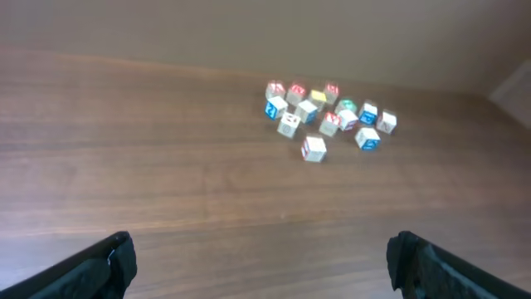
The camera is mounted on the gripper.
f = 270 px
**Question:** From the tips of the fingers, how far is it to the blue-edged cube at column 277, row 105?
**Answer:** Measured at the fingertips, my distance to the blue-edged cube at column 277, row 105 is 0.428 m.

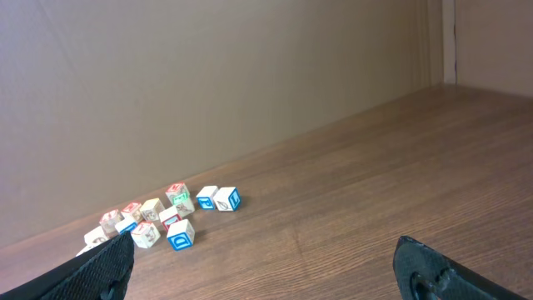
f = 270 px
**Question:** From the tips of the fingers, how far is it to the red-faced cube at column 169, row 216?
**Answer:** Measured at the fingertips, my distance to the red-faced cube at column 169, row 216 is 0.397 m.

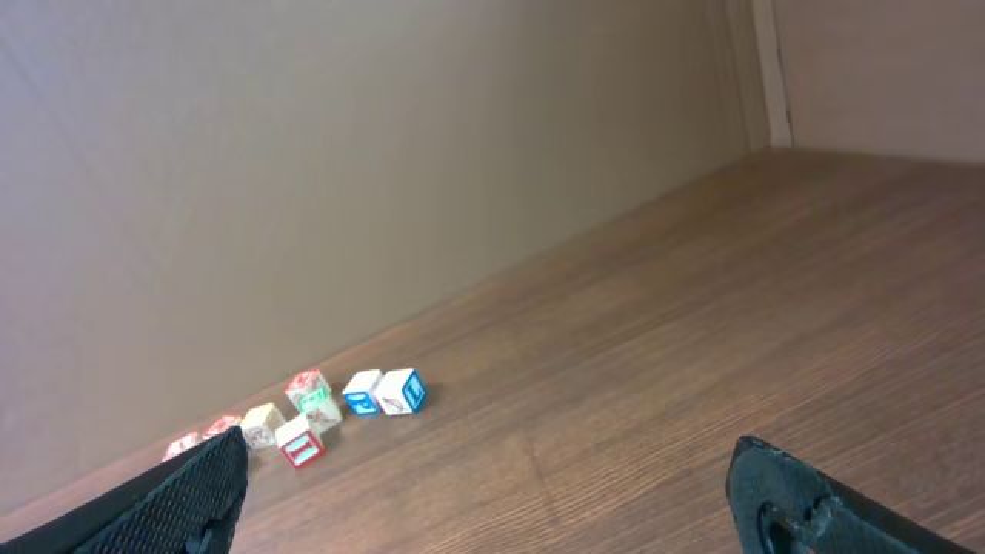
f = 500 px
**Question:** From the tips of the fingers, how far is it to the red-faced cube at column 299, row 440?
**Answer:** Measured at the fingertips, my distance to the red-faced cube at column 299, row 440 is 0.403 m.

